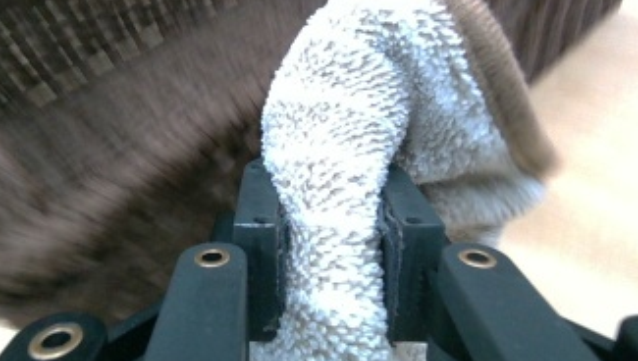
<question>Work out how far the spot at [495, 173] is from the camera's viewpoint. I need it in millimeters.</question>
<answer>96 millimeters.</answer>
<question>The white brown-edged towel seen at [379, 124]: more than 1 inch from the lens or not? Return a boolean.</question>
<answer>True</answer>
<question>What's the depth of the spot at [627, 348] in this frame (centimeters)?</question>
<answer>6.0 centimeters.</answer>
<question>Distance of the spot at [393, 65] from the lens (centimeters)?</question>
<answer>8.2 centimeters.</answer>
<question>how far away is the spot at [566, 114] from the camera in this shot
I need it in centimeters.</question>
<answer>25.4 centimeters.</answer>
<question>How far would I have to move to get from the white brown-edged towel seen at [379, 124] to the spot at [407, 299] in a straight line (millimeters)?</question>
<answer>32 millimeters.</answer>
